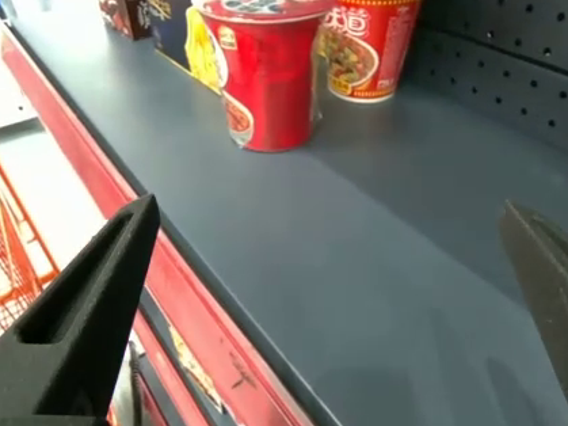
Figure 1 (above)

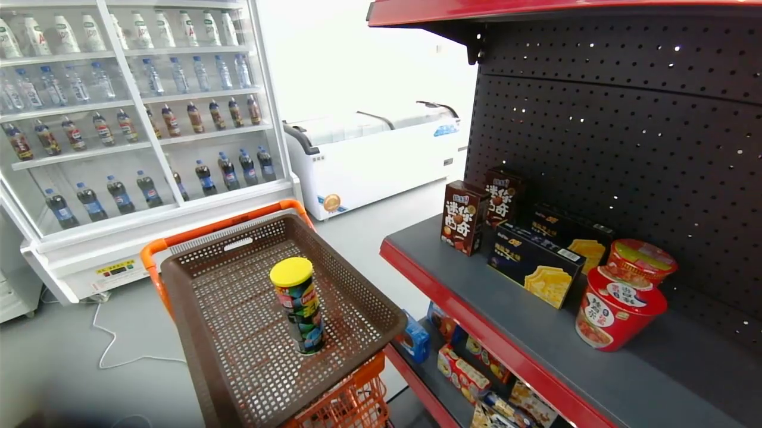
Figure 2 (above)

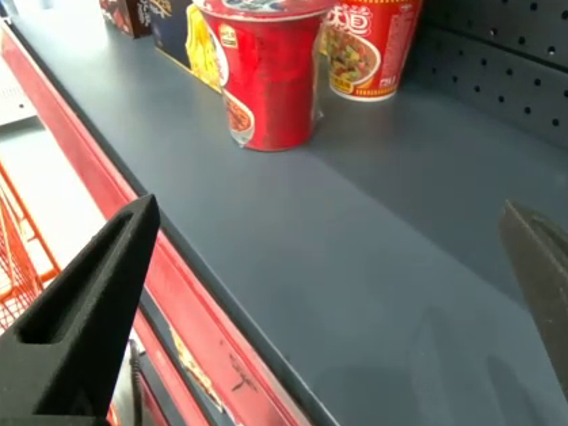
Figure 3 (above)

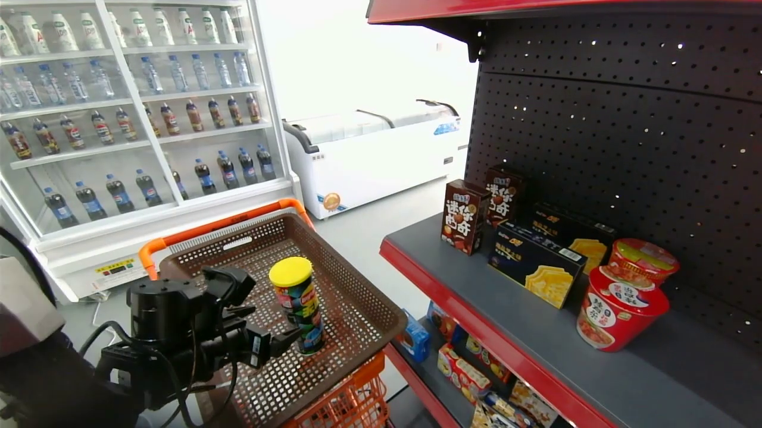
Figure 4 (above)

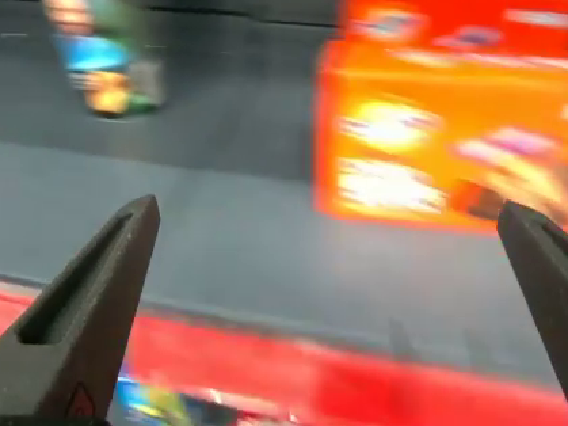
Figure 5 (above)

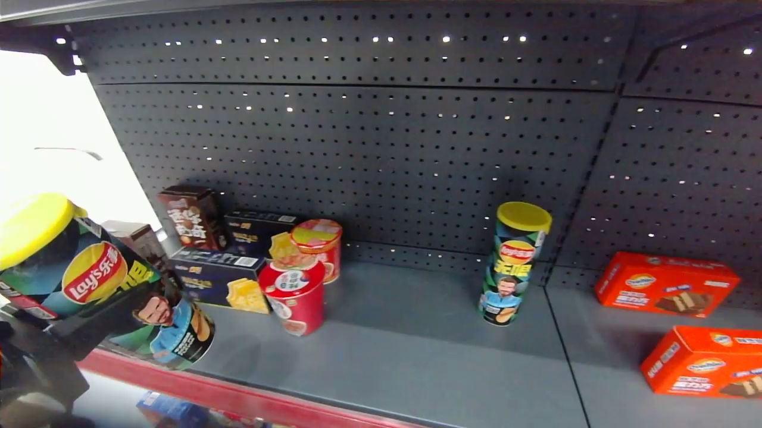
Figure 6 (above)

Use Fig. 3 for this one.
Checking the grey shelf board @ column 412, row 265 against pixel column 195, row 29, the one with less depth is the grey shelf board @ column 412, row 265.
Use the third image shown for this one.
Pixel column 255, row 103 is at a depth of 32.2 cm.
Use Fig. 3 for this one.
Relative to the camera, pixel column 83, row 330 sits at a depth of 7.9 cm.
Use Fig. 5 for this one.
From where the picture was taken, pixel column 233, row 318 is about 24.3 cm away.
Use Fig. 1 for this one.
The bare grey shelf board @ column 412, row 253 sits 26.8 cm from the camera.
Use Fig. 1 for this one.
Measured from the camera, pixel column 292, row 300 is 24.6 cm away.
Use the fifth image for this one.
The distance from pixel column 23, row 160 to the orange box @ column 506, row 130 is 34.7 cm.
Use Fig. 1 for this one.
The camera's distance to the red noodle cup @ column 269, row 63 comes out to 30.3 cm.
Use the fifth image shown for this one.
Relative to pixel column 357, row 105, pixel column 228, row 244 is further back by 3.9 cm.
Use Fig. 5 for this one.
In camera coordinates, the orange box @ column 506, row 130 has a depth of 23.8 cm.
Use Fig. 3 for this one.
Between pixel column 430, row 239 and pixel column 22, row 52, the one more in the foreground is pixel column 430, row 239.
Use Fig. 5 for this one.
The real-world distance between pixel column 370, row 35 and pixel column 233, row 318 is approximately 25.5 cm.
